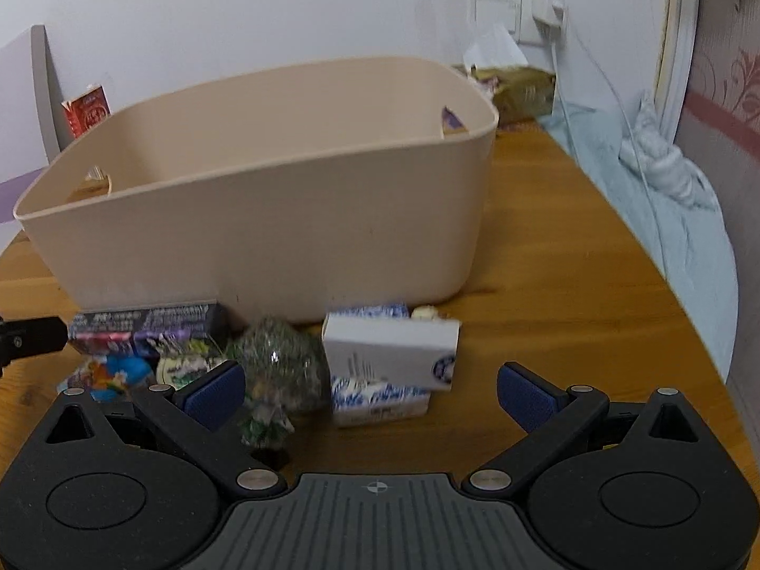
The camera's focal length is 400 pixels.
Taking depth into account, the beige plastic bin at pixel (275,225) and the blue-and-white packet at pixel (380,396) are 9 cm apart.
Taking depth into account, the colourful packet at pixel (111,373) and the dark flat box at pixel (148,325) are 5 cm apart.
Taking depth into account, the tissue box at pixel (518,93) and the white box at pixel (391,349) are 41 cm apart.
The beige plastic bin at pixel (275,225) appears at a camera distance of 17 cm.
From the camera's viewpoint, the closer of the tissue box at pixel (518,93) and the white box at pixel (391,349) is the white box.
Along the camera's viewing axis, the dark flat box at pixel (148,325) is 19 cm out.
